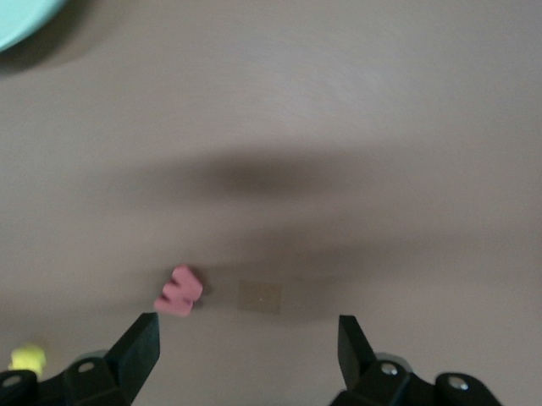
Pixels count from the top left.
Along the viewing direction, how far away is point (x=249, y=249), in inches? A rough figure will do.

Roughly 9 inches.

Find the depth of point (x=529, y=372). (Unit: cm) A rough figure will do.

About 23 centimetres from the camera.

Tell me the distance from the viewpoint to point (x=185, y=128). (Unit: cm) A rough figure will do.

About 21 centimetres.

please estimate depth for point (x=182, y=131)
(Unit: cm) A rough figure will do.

Point (x=182, y=131) sits about 21 centimetres away.

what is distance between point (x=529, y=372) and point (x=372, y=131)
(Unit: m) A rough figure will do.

That's roughly 0.20 metres.

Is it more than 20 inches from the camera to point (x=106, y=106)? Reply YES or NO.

NO

